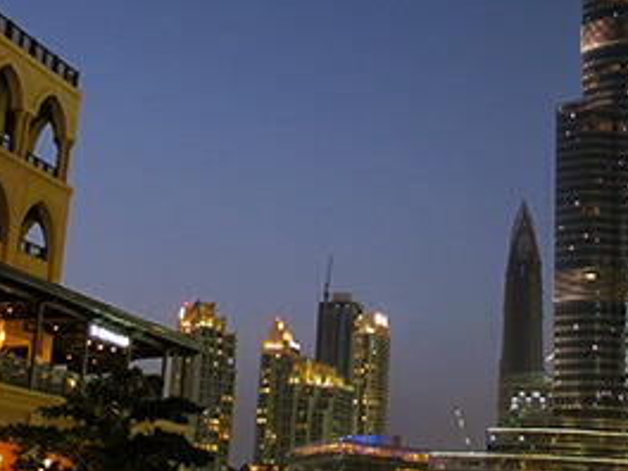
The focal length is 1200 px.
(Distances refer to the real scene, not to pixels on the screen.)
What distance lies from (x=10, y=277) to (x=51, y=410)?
4737 mm

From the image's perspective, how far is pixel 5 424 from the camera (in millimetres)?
36095

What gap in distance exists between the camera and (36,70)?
46.5 metres

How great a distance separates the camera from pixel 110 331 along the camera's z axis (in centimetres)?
4635

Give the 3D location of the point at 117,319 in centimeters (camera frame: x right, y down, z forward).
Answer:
(-709, 307, 4484)

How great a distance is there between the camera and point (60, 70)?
4887 centimetres

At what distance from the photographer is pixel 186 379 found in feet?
178

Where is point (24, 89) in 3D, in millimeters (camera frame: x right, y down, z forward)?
(-10617, -5435, 45600)

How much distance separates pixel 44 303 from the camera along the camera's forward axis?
1572 inches

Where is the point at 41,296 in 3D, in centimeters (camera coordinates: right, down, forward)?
(-862, 192, 3944)

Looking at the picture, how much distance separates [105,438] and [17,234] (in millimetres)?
14216

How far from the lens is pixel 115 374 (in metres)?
34.8

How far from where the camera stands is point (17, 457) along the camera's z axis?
34529 mm

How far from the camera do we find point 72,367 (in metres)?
51.2

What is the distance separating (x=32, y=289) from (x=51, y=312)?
18.3 ft
